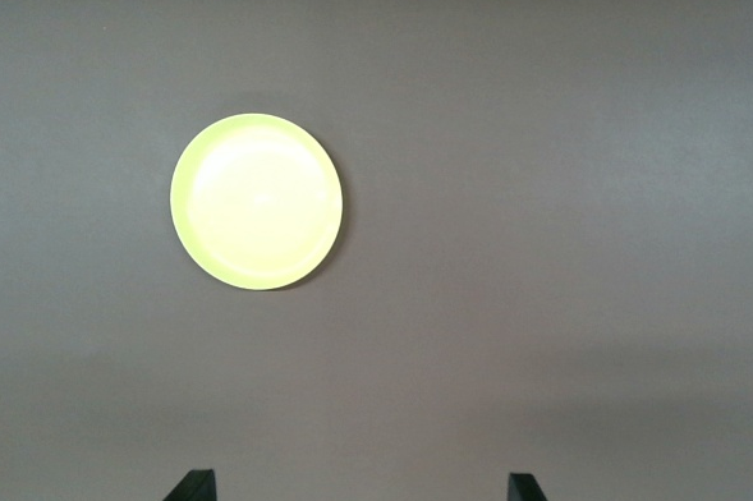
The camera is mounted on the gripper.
**hmm, the yellow plate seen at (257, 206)... left of my hand or right?
A: right B: left**
B

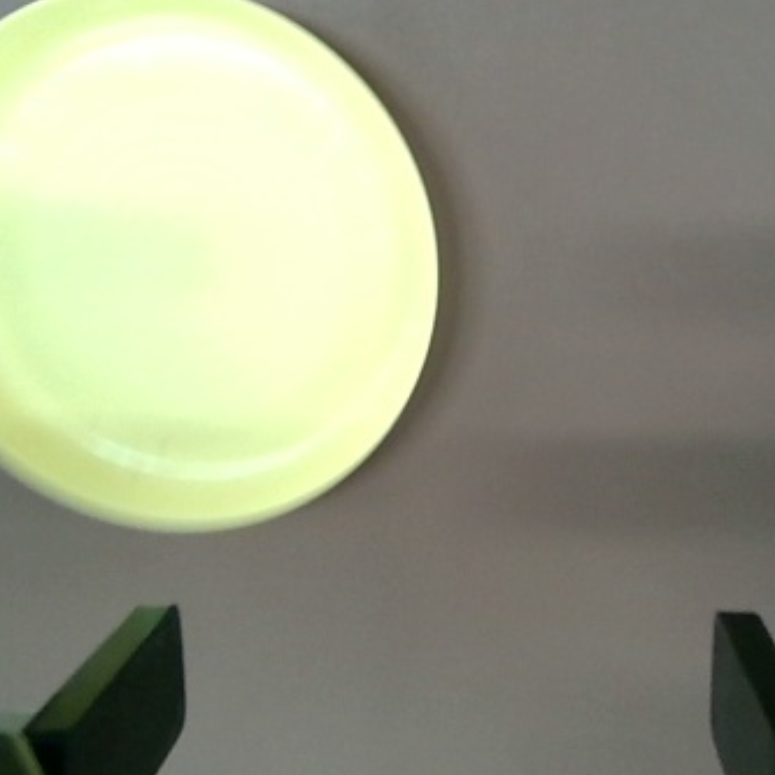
**hmm, the yellow plate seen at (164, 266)... left of my hand or right?
A: left B: right**
A

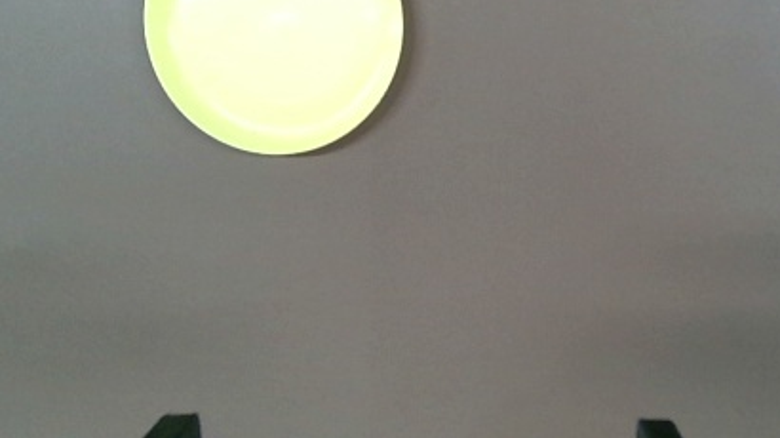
**hmm, the yellow plate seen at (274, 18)... left of my hand or right?
A: right B: left**
B

